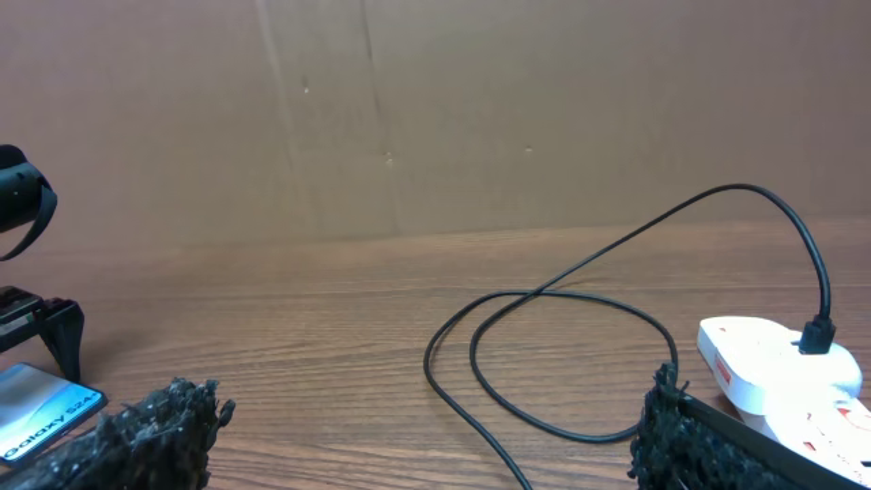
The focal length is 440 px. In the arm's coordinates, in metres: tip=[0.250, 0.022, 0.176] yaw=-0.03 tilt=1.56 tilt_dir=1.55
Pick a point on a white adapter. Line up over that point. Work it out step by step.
White adapter: at (791, 388)
Where the gripper would land: below the image
Offset right in the image ≈ 0.199 m
Offset up in the image ≈ 0.133 m
Image right, in the arm's axes = (cos(yaw), sin(yaw)) = (cos(-0.03), sin(-0.03)) = (1.000, -0.030)
Image up, in the arm's axes = (-sin(yaw), cos(yaw)) = (0.030, 1.000)
Move = offset right × image right + offset up × image up = 0.199 × (1.000, -0.030) + 0.133 × (0.030, 1.000) = (0.203, 0.127) m
Goal = tip + move = (0.250, 0.022) + (0.203, 0.127) = (0.453, 0.149) m
Length of the move = √(0.203² + 0.127²) = 0.239 m
Lined up before the move (within 0.02 m)? 0.239 ≥ 0.02, so no
